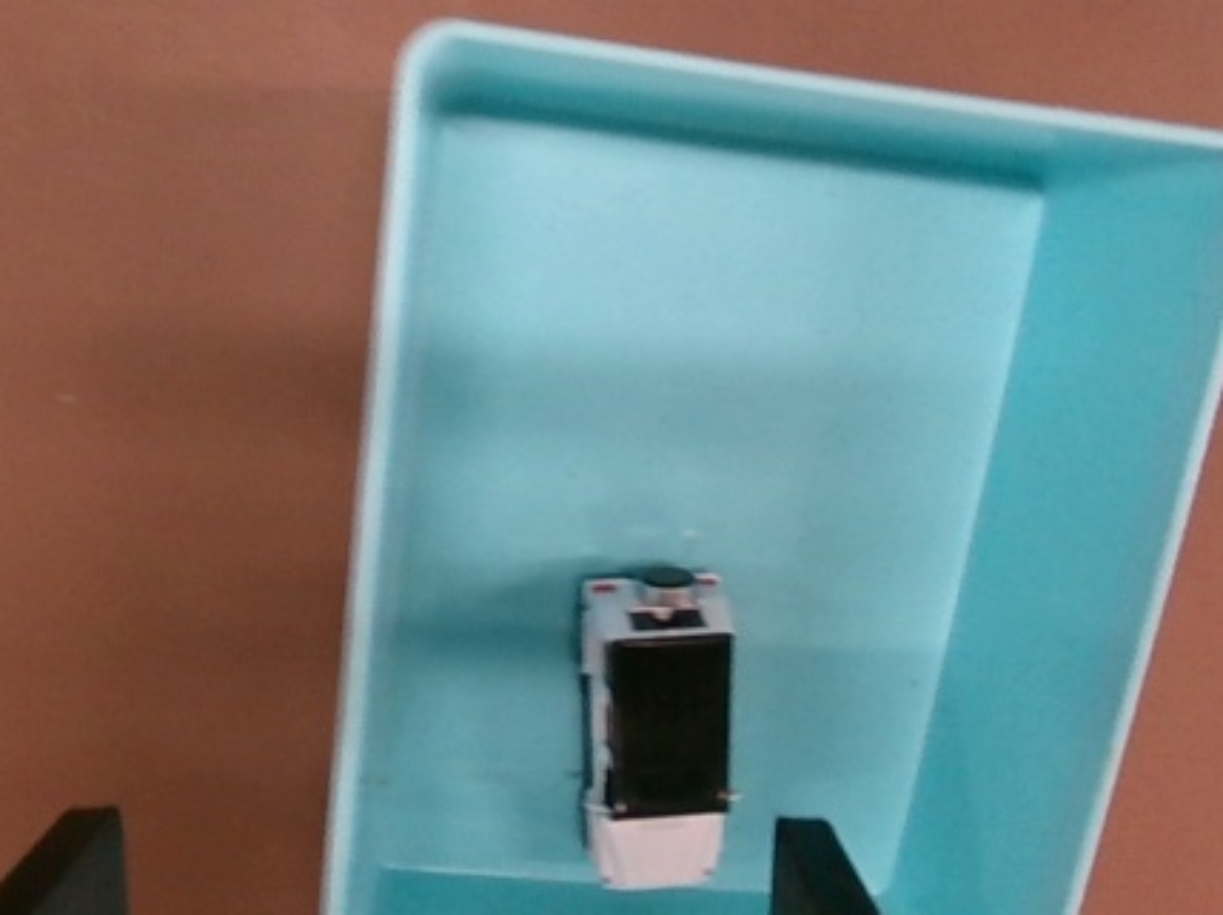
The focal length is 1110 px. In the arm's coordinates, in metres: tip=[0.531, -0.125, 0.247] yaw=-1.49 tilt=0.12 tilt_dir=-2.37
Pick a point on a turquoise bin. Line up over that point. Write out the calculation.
Turquoise bin: pixel (391, 468)
Going straight down, the gripper lands at: (445, 470)
Error right in the picture: about -0.016 m
Error up in the picture: about 0.016 m
Picture right, in the arm's axes = (cos(yaw), sin(yaw)) = (cos(-1.49), sin(-1.49)) = (0.081, -0.997)
Picture up, in the arm's axes = (-sin(yaw), cos(yaw)) = (0.997, 0.081)
Move = error right * picture right + error up * picture up = -0.016 * (0.081, -0.997) + 0.016 * (0.997, 0.081) = (0.015, 0.017) m
Target = tip + move = (0.531, -0.125) + (0.015, 0.017) = (0.546, -0.108) m
Length of the move = sqrt(0.015^2 + 0.017^2) = 0.023 m
Lined up before the move (within 0.02 m)? 0.023 >= 0.02, so no
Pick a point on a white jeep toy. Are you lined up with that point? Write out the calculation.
White jeep toy: pixel (657, 731)
Going straight down, the gripper lands at: (445, 470)
Error right in the picture: about 0.069 m
Error up in the picture: about -0.084 m
Picture right, in the arm's axes = (cos(yaw), sin(yaw)) = (cos(-1.49), sin(-1.49)) = (0.081, -0.997)
Picture up, in the arm's axes = (-sin(yaw), cos(yaw)) = (0.997, 0.081)
Move = error right * picture right + error up * picture up = 0.069 * (0.081, -0.997) + (-0.084) * (0.997, 0.081) = (-0.078, -0.076) m
Target = tip + move = (0.531, -0.125) + (-0.078, -0.076) = (0.453, -0.201) m
Length of the move = sqrt((-0.078)^2 + (-0.076)^2) = 0.109 m
Lined up (within 0.02 m)? 0.109 >= 0.02, so no
